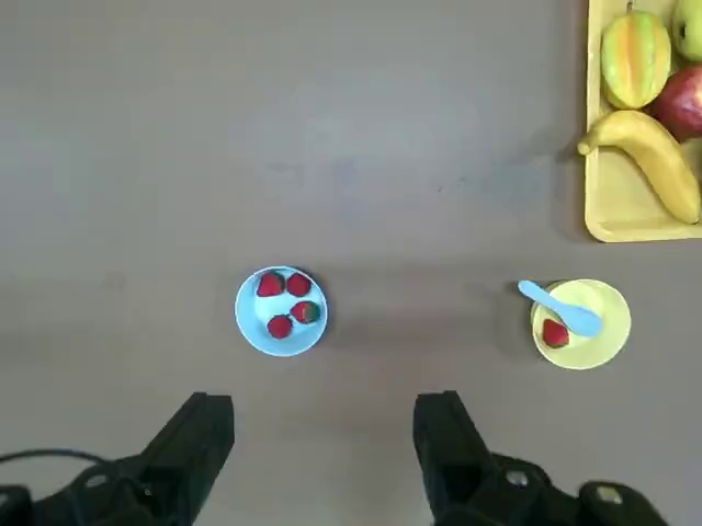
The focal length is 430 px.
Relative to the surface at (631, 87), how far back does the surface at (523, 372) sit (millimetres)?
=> Around 116 millimetres deeper.
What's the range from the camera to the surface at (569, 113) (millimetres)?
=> Estimated at 532 millimetres.
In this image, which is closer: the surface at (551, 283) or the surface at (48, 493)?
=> The surface at (551, 283), I think.
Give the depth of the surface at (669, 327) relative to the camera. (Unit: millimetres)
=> The surface at (669, 327) sits about 571 millimetres away.
